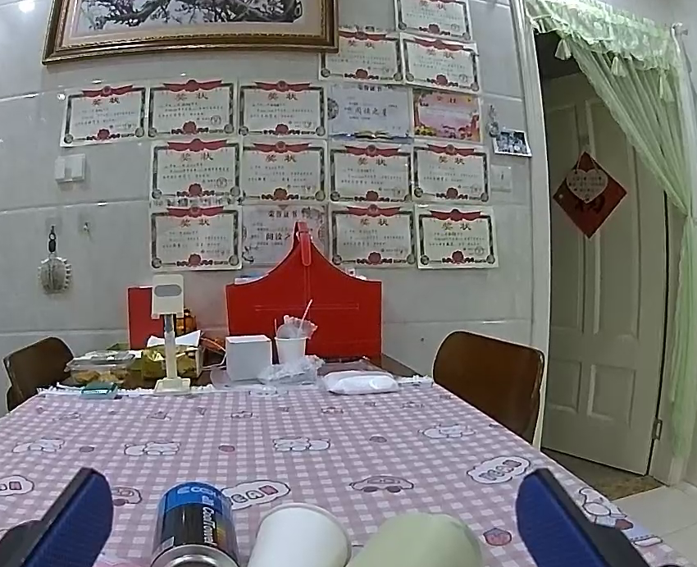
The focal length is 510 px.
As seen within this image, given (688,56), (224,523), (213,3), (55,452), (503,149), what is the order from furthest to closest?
1. (688,56)
2. (503,149)
3. (213,3)
4. (55,452)
5. (224,523)

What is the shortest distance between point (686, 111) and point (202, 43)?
1.986 meters

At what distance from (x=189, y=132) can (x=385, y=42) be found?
27.73 inches

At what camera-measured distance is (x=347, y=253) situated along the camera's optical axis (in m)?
1.542

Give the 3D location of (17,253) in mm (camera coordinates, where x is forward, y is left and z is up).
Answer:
(1336, 1021, 114)

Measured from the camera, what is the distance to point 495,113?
163.4 centimetres

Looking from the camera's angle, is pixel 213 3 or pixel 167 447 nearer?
pixel 167 447

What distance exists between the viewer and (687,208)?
5.912ft

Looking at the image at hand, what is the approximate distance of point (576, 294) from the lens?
238.0 centimetres

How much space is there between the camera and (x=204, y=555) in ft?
0.921

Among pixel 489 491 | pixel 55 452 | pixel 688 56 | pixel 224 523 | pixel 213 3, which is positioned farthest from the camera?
pixel 688 56

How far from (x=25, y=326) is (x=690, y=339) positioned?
2.549 m

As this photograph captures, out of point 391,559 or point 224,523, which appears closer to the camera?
point 391,559

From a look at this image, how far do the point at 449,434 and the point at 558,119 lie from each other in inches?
87.50

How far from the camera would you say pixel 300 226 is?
1371 mm

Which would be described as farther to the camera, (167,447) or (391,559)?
(167,447)

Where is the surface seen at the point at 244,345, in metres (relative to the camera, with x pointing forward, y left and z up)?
(1.090, 0.227, -0.134)

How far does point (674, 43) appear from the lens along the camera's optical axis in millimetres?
1786

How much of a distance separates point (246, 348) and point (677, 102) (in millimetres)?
2058

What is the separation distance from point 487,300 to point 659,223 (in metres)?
1.082

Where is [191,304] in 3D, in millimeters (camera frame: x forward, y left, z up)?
(1451, 463, -57)

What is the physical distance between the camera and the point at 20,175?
1.331m

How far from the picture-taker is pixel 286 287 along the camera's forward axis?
1.294m
